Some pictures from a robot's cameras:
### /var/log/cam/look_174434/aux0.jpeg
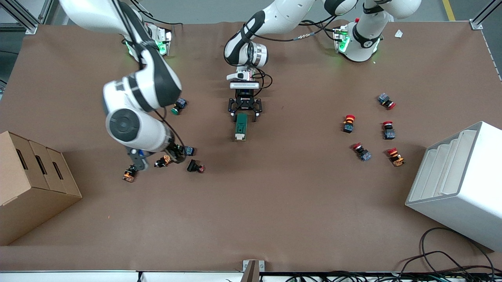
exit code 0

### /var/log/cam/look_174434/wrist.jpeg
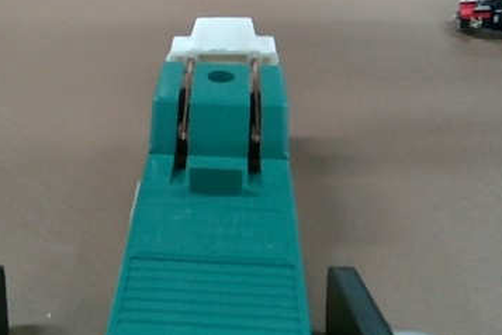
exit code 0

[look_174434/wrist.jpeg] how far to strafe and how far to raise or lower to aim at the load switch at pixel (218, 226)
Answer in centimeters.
1.5 to the right and 2.9 up
